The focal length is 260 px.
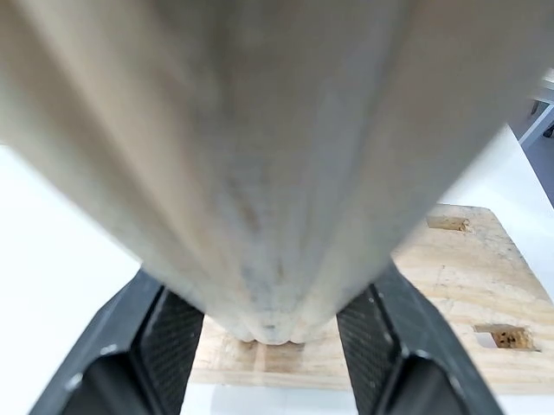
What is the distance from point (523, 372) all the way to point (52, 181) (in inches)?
6.83

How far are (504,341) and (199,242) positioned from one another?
14.6 cm

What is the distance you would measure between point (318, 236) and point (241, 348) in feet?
0.27

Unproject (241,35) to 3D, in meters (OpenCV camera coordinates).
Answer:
(-0.003, -0.018, 0.025)

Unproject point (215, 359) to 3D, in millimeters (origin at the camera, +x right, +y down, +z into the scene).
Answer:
(-25, 56, 106)

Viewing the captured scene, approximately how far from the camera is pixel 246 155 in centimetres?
3.4

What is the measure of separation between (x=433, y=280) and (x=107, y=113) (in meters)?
0.14

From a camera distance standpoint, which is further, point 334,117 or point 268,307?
point 268,307

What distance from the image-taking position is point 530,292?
0.419 ft

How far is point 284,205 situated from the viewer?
40mm

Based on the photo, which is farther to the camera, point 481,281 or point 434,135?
point 481,281

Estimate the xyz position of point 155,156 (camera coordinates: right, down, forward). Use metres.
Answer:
(-0.016, -0.009, 0.036)

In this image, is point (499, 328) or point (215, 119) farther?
point (499, 328)

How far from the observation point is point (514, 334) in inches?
4.60

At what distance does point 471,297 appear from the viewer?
123 millimetres

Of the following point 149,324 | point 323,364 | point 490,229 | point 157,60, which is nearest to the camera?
point 157,60

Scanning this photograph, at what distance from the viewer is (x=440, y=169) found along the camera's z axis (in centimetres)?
3.8

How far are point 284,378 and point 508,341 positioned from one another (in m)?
0.10

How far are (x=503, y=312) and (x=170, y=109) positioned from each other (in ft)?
0.51

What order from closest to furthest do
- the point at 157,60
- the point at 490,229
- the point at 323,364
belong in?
the point at 157,60 < the point at 323,364 < the point at 490,229

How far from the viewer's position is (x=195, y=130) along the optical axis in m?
0.03

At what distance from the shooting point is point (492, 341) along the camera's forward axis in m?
0.12

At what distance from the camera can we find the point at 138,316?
2.27 inches
